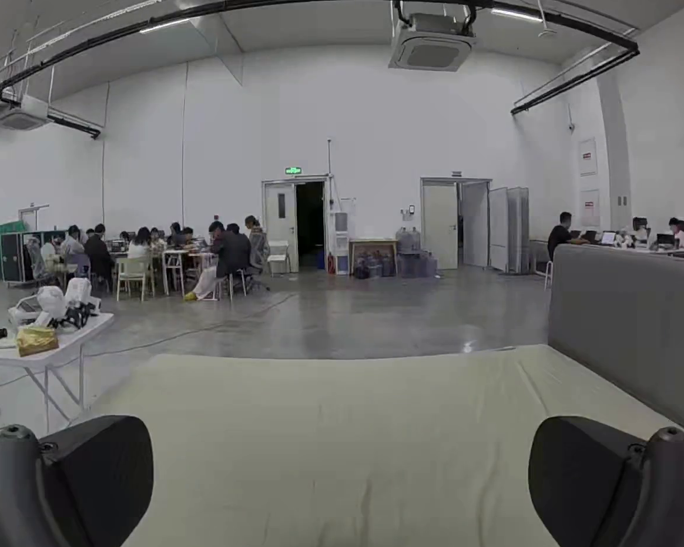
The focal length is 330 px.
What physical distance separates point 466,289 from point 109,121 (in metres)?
9.103

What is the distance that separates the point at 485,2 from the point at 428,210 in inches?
184.53

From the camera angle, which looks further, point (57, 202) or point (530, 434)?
point (57, 202)

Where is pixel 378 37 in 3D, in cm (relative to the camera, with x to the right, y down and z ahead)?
(82.6, -513.1, 606.9)

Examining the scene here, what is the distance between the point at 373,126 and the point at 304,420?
6841 mm

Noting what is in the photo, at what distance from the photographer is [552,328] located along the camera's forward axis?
1420 mm

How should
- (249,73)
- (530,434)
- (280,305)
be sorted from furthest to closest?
(249,73), (280,305), (530,434)

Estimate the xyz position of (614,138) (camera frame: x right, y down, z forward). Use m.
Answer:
(6.120, -2.903, 5.421)

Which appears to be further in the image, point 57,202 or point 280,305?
point 57,202

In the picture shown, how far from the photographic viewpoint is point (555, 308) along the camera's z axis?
1.397 metres

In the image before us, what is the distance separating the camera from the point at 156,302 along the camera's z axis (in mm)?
4551

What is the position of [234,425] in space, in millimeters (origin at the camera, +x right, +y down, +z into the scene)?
(-334, 484, 955)

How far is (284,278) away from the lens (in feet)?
21.564

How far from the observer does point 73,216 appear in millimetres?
6913

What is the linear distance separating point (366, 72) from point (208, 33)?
137.95 inches

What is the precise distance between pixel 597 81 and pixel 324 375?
847.9 cm

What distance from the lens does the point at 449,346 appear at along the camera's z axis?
2.879 m

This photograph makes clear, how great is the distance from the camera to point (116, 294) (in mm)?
5007

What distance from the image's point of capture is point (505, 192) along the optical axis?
613.5 centimetres

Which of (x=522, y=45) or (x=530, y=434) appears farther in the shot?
(x=522, y=45)

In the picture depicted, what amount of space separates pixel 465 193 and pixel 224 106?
19.533ft

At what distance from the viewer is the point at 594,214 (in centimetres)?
617.4

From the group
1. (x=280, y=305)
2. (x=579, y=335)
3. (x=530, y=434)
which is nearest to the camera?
(x=530, y=434)
